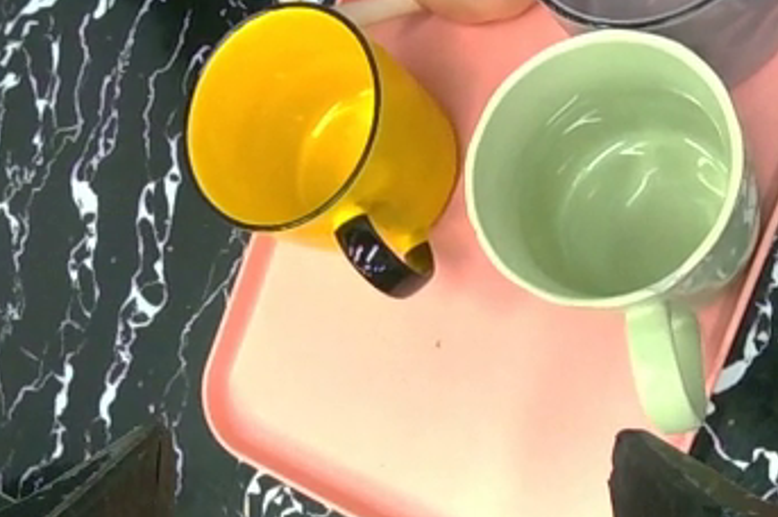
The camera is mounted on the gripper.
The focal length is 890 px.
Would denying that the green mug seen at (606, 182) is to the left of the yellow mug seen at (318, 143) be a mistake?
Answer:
no
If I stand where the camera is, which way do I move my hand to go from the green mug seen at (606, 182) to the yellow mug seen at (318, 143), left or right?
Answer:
left
